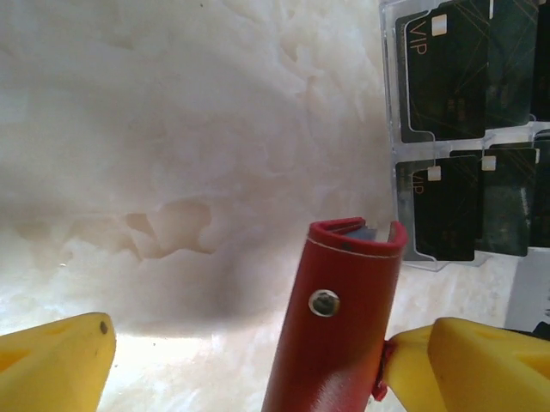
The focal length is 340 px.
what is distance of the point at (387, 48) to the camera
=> That's 0.229 m.
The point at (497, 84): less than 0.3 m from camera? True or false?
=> true
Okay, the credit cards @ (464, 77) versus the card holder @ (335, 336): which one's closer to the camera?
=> The card holder, by the look of it.
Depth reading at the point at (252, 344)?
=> Depth: 0.194 m.
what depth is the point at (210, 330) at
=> The camera is 0.174 m from the point at (210, 330).
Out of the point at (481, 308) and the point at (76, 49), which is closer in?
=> It's the point at (76, 49).
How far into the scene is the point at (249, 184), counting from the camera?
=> 0.175 m or so.
